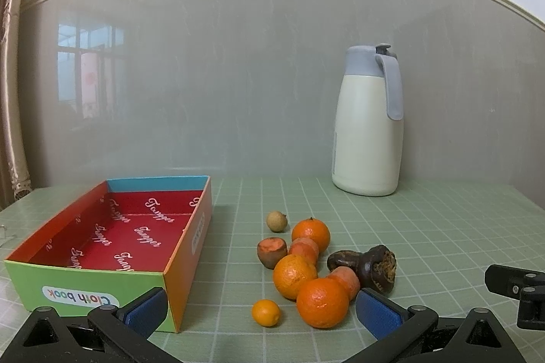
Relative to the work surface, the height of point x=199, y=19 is 0.349 m.
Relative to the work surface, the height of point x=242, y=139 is 0.076 m.
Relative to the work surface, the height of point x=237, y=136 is 0.082 m.
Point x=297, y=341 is 0.000 m above the work surface.
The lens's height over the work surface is 0.172 m.
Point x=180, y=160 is 0.033 m above the work surface.
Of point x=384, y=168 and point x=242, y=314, point x=242, y=314 is lower.
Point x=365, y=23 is 0.347 m above the work surface.
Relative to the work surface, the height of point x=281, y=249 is 0.023 m.
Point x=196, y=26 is 0.332 m above the work surface.
